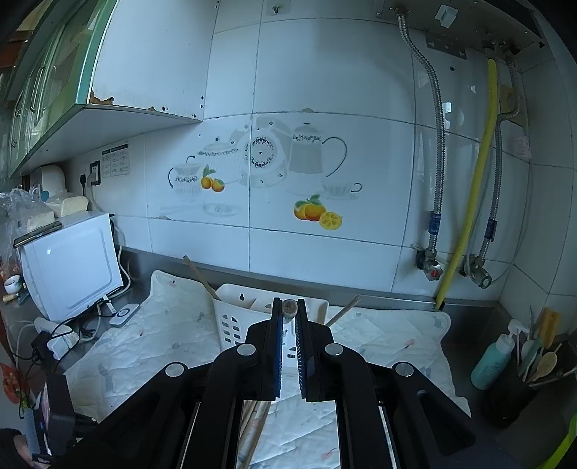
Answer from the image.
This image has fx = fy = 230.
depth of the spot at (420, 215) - 41 centimeters
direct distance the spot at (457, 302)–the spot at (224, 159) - 62 centimeters
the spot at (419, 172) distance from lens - 39 centimeters
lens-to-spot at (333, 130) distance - 41 centimeters
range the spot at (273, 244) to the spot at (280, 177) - 15 centimeters
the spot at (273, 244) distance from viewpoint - 50 centimeters
